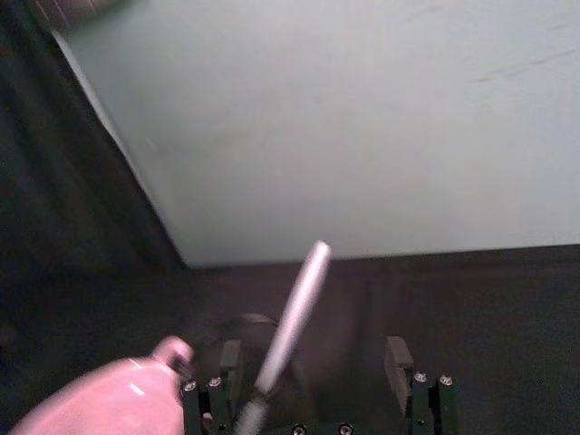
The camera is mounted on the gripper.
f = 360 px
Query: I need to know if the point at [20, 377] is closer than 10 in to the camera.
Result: Nope.
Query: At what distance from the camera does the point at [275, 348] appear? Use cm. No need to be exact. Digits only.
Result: 25
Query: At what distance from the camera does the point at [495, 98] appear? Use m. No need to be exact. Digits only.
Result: 0.61
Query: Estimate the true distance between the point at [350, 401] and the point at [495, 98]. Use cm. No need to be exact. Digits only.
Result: 55
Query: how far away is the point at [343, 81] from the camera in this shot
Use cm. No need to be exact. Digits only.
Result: 67
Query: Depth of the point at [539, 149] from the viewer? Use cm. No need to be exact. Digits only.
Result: 62
